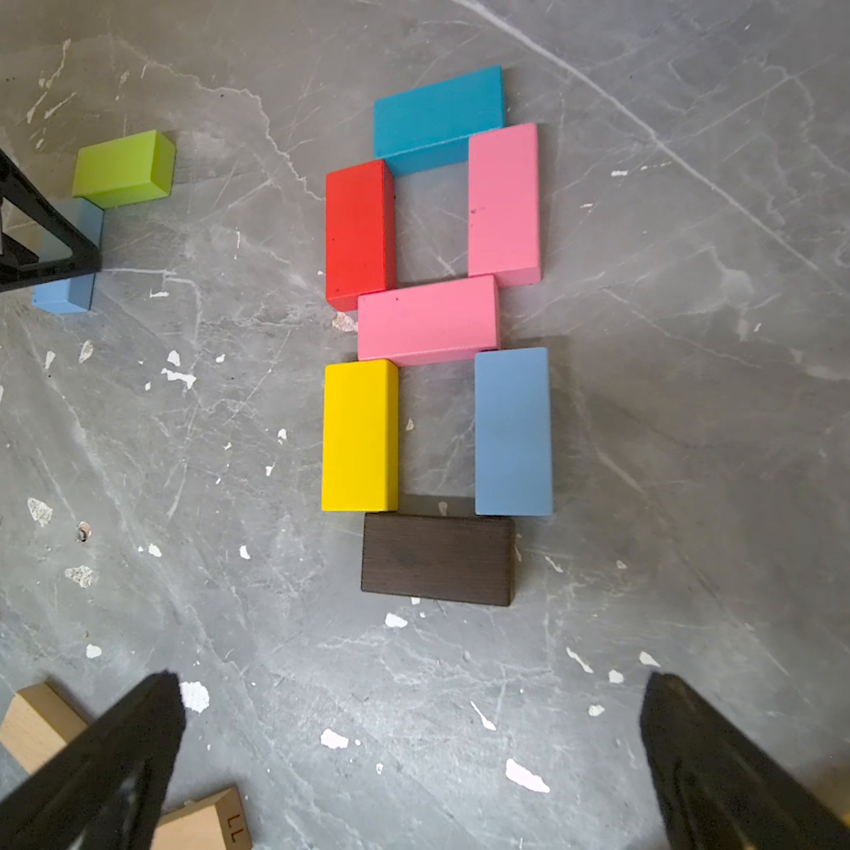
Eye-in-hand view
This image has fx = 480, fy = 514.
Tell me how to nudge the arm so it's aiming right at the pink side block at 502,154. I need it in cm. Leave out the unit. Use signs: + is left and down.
[-4.0, -9.3]

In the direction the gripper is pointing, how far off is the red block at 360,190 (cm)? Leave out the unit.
17.7

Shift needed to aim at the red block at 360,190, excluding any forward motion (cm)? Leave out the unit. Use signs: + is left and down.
[+2.0, -8.1]

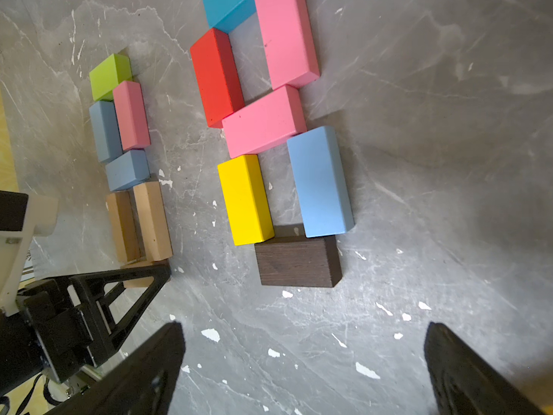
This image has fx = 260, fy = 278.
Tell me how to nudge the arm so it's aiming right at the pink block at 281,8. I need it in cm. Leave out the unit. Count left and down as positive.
[+1.2, -11.0]

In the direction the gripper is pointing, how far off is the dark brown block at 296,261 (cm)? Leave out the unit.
7.0

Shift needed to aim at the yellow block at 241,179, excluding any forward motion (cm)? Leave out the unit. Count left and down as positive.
[+4.2, -1.2]

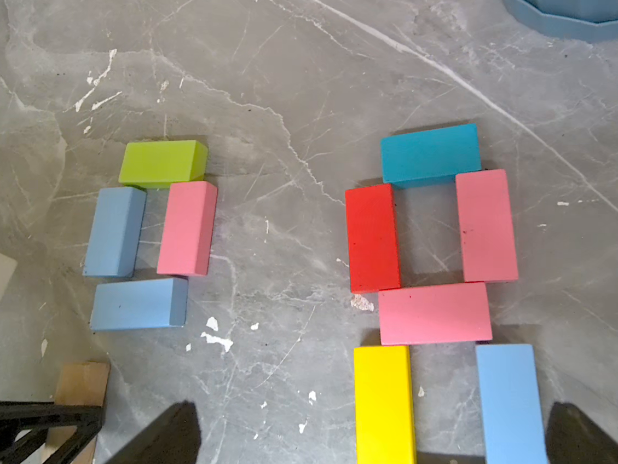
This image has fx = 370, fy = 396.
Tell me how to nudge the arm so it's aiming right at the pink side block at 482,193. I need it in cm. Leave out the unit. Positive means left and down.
[-6.7, -0.2]

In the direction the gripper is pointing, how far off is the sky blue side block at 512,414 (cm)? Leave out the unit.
6.1

